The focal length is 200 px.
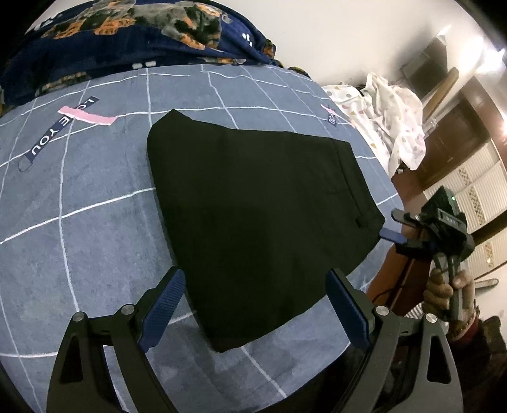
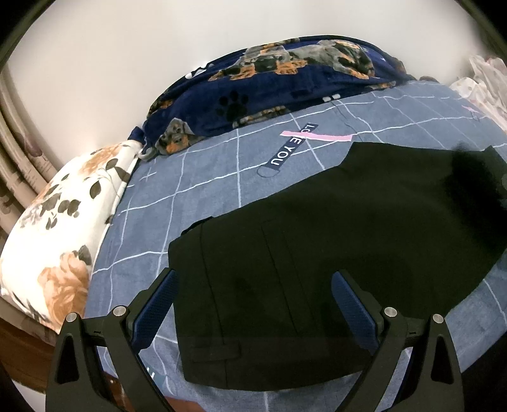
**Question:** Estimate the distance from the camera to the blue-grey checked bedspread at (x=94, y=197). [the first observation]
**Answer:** 145 mm

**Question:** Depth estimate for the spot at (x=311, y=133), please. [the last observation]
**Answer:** 316 mm

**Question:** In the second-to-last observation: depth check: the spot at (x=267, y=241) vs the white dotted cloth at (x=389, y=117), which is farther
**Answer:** the white dotted cloth at (x=389, y=117)

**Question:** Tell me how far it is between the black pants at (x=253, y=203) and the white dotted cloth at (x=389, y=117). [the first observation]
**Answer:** 1009 mm

